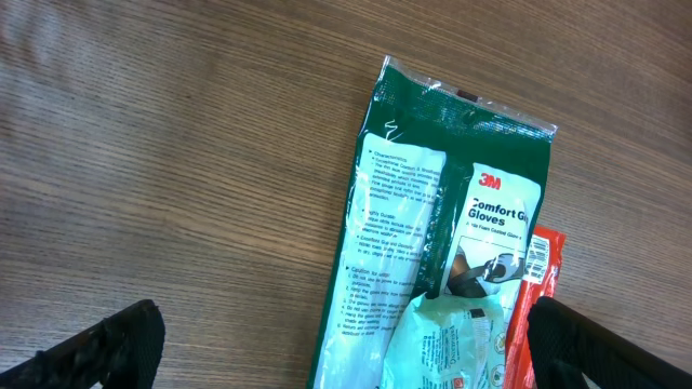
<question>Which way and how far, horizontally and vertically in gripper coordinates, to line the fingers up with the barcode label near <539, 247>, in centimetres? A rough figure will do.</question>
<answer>13 cm to the right and 6 cm down</answer>
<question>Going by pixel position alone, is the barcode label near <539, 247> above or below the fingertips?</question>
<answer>above</answer>
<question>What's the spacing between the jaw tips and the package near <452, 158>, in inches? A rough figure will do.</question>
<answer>6 in</answer>
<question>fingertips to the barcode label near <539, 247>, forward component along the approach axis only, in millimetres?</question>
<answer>128 mm</answer>
